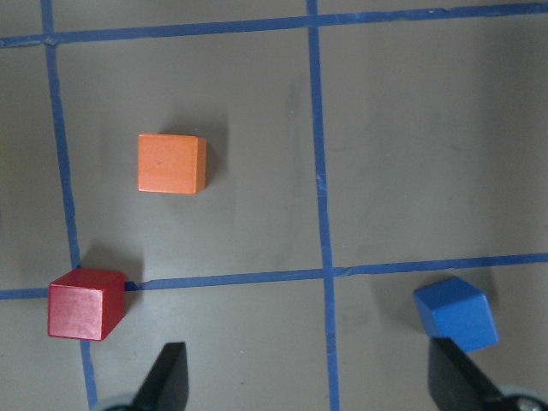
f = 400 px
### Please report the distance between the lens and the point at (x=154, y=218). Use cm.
38.6 cm.

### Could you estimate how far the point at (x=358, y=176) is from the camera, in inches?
15.1 in.

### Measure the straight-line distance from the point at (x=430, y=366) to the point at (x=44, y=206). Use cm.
37.1 cm.

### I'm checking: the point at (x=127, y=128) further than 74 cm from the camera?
No.

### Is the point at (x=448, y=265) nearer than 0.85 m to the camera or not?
Yes.

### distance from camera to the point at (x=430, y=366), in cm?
14.5 cm.

